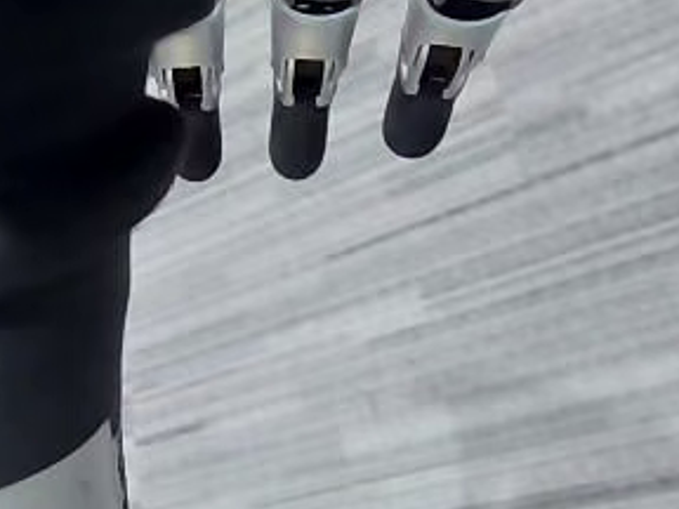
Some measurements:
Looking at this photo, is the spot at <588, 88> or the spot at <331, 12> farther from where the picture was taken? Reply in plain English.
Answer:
Between the spot at <588, 88> and the spot at <331, 12>, the object deeper in the scene is the spot at <588, 88>.
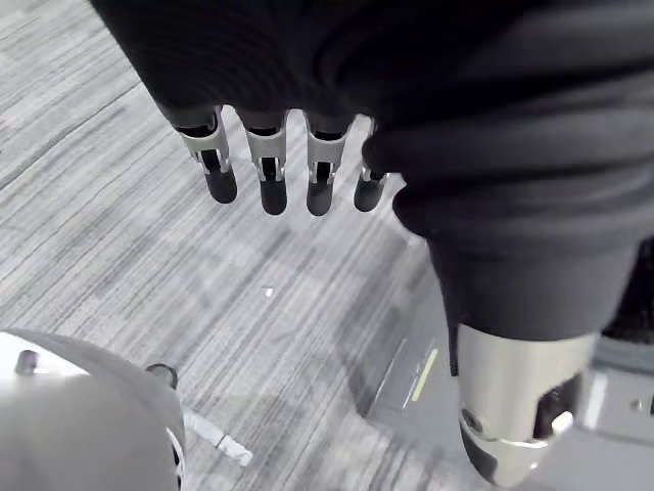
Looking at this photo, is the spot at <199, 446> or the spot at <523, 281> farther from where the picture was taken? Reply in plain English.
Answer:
Between the spot at <199, 446> and the spot at <523, 281>, the object deeper in the scene is the spot at <199, 446>.
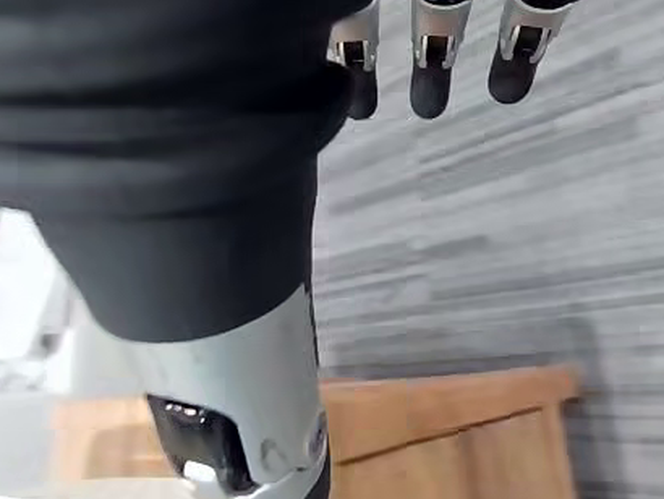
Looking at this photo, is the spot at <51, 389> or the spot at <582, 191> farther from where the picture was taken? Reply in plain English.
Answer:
Between the spot at <51, 389> and the spot at <582, 191>, the object deeper in the scene is the spot at <51, 389>.
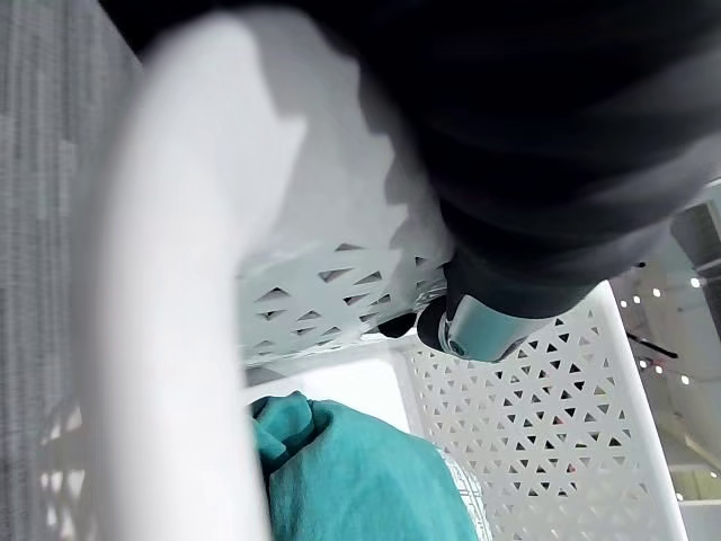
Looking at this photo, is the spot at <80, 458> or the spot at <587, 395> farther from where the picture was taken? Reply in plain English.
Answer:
Between the spot at <80, 458> and the spot at <587, 395>, the object deeper in the scene is the spot at <587, 395>.
